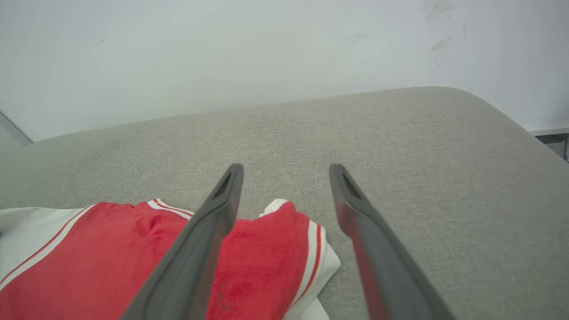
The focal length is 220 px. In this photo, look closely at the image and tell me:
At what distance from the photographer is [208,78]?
0.598 meters

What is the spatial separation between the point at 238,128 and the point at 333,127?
0.528 feet

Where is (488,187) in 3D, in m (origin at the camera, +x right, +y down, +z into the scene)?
(0.219, 0.033, 0.223)

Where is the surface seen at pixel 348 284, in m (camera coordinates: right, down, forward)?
(0.055, 0.106, 0.179)

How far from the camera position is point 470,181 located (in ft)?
0.765

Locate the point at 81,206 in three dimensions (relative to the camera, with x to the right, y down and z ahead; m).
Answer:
(-0.276, 0.067, 0.287)

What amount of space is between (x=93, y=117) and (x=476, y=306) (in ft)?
3.214

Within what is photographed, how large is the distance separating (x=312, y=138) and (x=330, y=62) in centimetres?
32.7

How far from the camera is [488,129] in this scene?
298 millimetres

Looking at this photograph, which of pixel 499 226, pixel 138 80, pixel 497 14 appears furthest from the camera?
pixel 138 80

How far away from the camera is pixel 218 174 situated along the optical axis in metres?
0.292

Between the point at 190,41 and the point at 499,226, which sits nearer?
the point at 499,226

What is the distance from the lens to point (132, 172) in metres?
0.326

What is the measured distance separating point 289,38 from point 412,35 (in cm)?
29.4

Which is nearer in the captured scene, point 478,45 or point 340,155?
point 340,155

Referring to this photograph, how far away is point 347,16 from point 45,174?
0.687 m

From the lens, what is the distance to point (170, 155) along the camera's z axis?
0.343 meters

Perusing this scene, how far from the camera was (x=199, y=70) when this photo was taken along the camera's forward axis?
0.584m

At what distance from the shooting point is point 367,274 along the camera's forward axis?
6.6 centimetres

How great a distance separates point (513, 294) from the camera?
152 millimetres

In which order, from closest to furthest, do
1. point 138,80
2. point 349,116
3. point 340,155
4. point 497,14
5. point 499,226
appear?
point 499,226
point 340,155
point 349,116
point 497,14
point 138,80

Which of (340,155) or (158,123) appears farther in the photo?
(158,123)

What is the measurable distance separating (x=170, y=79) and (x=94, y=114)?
1.064ft
